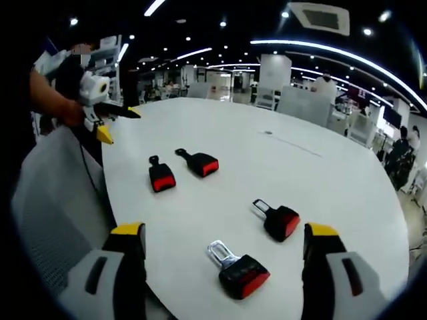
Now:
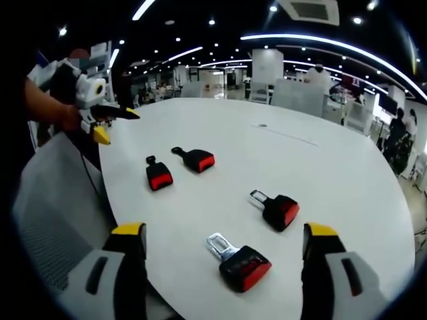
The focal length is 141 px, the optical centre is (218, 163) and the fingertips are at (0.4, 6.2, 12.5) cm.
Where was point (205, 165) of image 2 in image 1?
[209, 170]
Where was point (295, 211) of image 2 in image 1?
[296, 222]
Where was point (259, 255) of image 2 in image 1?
[258, 264]
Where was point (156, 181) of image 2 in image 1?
[159, 183]
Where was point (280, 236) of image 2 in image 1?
[280, 246]
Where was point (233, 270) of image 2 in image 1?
[233, 278]
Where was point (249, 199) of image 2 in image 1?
[252, 207]
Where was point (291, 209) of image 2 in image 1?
[293, 220]
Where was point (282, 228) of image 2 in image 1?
[282, 238]
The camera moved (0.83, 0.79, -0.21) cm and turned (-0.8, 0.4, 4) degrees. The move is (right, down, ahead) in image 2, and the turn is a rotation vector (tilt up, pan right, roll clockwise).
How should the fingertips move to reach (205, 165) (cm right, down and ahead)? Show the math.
In image 1: (209, 170)
Lens distortion: small
Corrected for the turn = (209, 170) rotated by (0.8, -0.4, -4) degrees = (208, 169)
Parallax in y = 169 - 165 = 4 px, too small to triangulate
Estimated depth: about 31.4 cm
Right of the camera = (x - centre x) * depth / focal length = (205 - 218) * 31.4 / 141 = -2.9 cm
Down from the camera = (y - centre y) * depth / focal length = (165 - 163) * 31.4 / 141 = 0.4 cm
Offset = (right, down, depth) - fingertips = (-2.9, 0.4, 31.4) - (0.4, 6.2, 12.5) = (-3.3, -5.8, 18.9) cm
Between the fingers? no
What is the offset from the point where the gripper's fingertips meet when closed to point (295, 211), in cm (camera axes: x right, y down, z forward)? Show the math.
In image 1: (296, 222)
Lens distortion: too large to triangulate
Estimated depth: about 18.7 cm
Right of the camera: about 11.9 cm
Down from the camera: about 7.4 cm
Offset = (right, down, depth) - fingertips = (11.9, 7.4, 18.7) - (0.4, 6.2, 12.5) = (11.5, 1.2, 6.2) cm
Between the fingers? no
